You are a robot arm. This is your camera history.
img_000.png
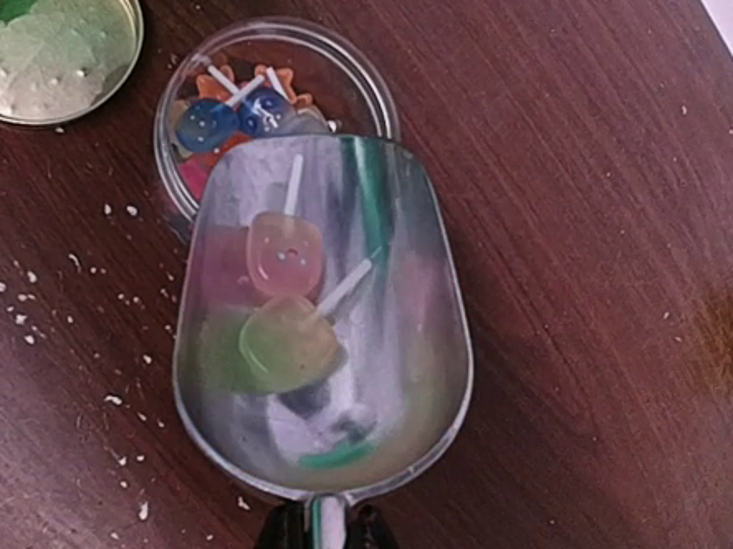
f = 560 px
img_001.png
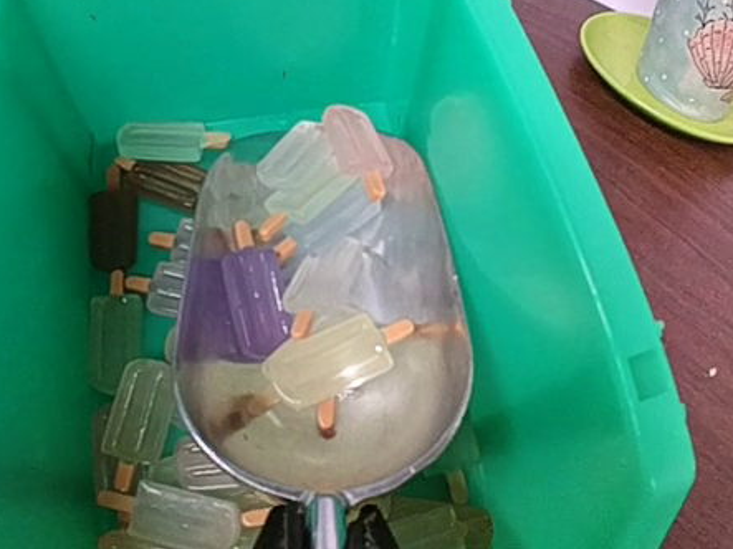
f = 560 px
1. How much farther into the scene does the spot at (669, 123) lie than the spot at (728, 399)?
8.7 centimeters
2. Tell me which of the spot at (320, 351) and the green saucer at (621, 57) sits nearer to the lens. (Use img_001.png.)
the spot at (320, 351)
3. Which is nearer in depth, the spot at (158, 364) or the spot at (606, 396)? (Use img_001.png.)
the spot at (606, 396)
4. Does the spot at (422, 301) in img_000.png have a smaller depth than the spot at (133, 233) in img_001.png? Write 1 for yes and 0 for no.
1
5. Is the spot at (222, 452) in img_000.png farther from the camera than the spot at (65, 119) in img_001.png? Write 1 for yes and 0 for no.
0
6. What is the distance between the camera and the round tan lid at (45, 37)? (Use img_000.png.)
19.3 centimeters
